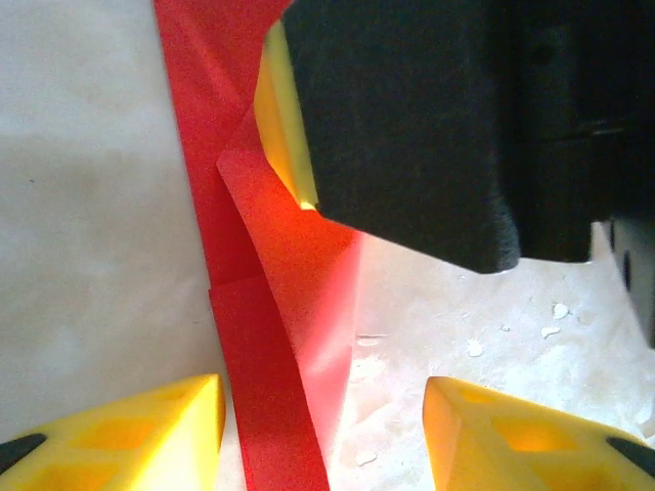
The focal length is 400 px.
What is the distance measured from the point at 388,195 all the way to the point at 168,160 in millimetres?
63

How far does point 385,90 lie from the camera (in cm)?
6.3

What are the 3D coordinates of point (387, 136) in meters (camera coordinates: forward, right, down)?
(0.066, 0.011, -0.018)

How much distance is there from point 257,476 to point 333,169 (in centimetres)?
9.4

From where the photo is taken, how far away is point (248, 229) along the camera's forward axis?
0.366 ft

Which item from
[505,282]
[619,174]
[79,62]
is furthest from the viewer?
[505,282]

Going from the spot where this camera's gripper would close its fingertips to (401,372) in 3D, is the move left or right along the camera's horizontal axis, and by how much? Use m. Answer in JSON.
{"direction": "right", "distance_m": 0.026}

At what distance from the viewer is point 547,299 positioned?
16.3cm

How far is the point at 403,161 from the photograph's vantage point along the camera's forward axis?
6.6 centimetres

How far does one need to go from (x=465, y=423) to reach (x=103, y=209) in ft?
0.30

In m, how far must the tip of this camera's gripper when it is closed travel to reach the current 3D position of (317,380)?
0.03

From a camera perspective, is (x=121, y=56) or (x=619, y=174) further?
(x=121, y=56)

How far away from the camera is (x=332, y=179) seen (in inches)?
2.92

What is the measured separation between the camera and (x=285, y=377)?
0.386 feet

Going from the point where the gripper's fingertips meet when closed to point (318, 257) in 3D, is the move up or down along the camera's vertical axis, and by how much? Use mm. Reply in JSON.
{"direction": "up", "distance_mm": 32}

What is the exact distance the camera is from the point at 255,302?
0.372ft

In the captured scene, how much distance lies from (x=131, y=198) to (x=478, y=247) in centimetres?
8.2

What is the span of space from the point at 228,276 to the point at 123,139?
4.4 centimetres

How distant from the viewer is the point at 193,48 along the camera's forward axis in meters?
0.10

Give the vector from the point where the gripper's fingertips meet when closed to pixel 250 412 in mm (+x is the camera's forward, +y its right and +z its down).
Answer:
(21, -21, 13)

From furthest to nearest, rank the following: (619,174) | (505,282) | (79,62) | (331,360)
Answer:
(505,282) → (331,360) → (79,62) → (619,174)

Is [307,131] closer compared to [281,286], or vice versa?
[307,131]

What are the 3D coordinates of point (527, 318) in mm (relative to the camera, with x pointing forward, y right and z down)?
(159, 82, 28)

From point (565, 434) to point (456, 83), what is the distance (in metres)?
0.06

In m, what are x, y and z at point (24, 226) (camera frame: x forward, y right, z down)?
(0.092, -0.069, -0.005)

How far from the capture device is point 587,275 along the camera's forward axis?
17.2 cm
